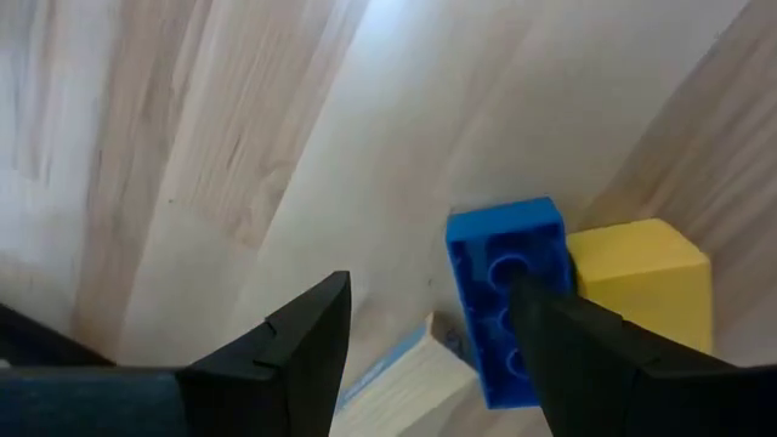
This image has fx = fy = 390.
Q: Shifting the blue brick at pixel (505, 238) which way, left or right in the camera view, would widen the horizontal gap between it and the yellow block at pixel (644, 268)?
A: Left.
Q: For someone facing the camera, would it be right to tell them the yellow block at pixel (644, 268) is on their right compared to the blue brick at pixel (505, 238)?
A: No.
